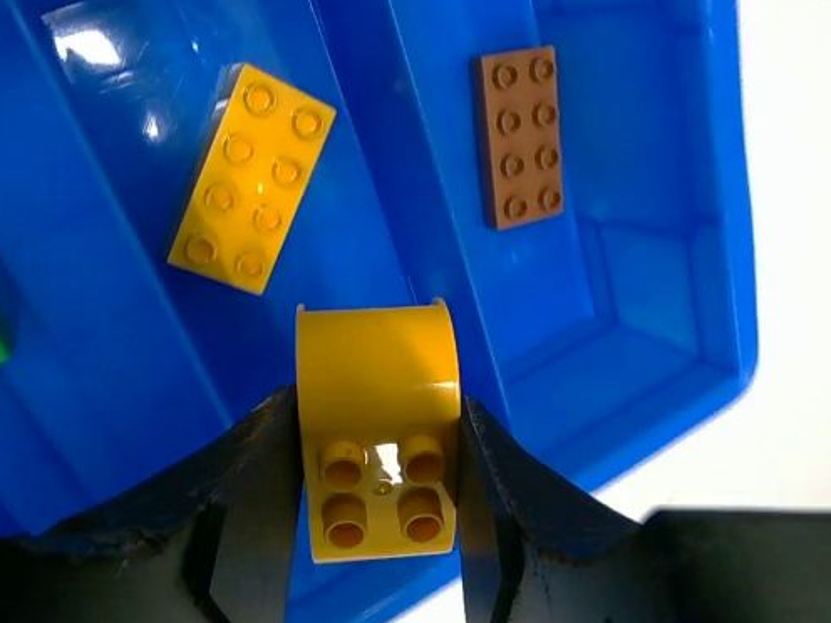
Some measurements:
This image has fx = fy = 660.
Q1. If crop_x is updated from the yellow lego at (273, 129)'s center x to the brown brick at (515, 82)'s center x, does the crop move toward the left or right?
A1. right

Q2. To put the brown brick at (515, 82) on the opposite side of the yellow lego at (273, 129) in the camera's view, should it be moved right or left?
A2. left

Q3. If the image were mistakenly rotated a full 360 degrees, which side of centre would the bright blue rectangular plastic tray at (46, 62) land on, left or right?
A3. left

